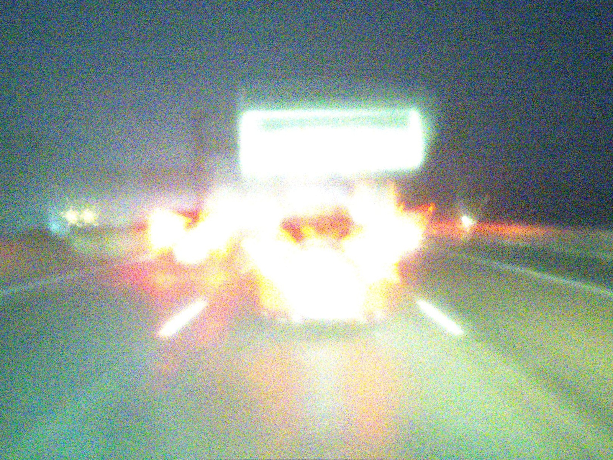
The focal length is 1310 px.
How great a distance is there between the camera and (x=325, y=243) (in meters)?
15.0

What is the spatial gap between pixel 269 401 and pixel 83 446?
104 inches

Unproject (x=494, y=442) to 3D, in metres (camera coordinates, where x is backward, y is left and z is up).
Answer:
(-8.78, -1.25, -1.41)

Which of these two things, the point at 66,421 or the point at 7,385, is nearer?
the point at 66,421

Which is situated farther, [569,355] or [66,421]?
[569,355]

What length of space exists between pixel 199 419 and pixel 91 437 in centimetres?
106

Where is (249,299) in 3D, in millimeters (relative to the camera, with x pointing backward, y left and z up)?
(-15051, 646, -791)

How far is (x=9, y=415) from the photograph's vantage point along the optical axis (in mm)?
9849

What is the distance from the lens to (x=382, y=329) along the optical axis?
589 inches

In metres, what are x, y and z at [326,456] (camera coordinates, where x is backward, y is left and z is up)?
(-8.32, -0.13, -1.43)

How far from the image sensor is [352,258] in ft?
49.3

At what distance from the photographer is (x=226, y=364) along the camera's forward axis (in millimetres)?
12942

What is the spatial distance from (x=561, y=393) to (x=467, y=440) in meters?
2.42

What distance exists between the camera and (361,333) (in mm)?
14981

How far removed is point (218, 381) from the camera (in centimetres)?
1159

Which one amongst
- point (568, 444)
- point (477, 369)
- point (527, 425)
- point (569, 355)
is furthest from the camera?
point (569, 355)

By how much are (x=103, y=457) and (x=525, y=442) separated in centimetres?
283

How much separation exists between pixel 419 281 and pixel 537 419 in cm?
534

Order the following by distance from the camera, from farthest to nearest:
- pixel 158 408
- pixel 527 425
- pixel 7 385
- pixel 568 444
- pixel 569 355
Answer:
pixel 569 355 → pixel 7 385 → pixel 158 408 → pixel 527 425 → pixel 568 444

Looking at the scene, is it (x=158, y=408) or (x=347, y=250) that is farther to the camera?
(x=347, y=250)

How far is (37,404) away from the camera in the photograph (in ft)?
34.0

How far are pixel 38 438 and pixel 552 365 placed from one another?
6096mm

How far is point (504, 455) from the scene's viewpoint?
8187 mm
